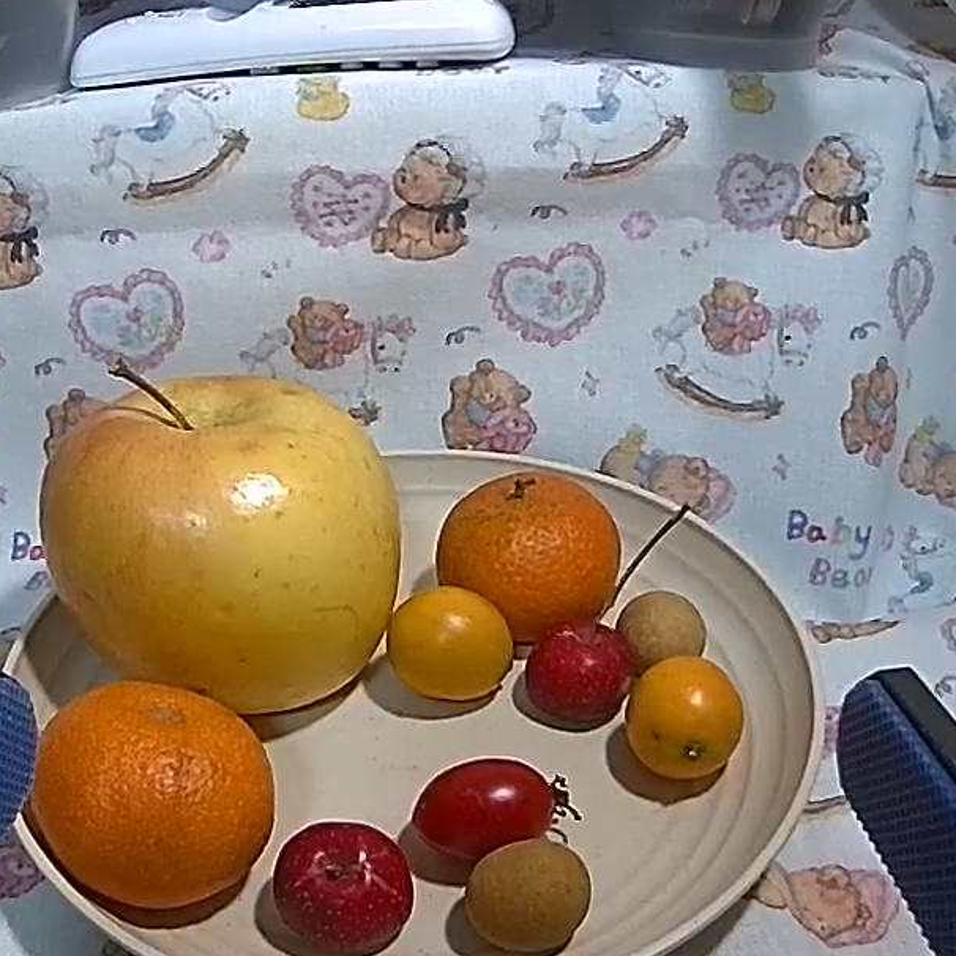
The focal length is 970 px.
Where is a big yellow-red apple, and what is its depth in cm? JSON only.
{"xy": [223, 551], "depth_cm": 20.1}
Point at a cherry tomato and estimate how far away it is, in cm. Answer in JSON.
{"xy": [478, 806], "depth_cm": 18.4}
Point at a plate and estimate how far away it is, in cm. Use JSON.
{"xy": [671, 857], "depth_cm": 18.8}
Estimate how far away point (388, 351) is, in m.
0.31
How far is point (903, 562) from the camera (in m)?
0.31
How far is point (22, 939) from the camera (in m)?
0.17
